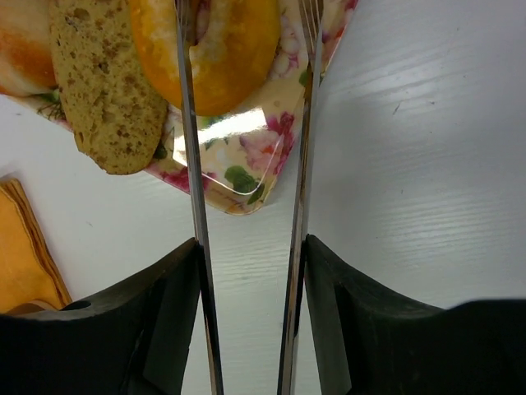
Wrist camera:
Query: If a tag for the gripper must sit beside it facing away from the bread slice at [116, 113], should it go on the gripper's left or right side?
Result: Right
Query: Which vertical edge of the frame is not the closest one to the bread slice at [116, 113], left or right?
Result: Right
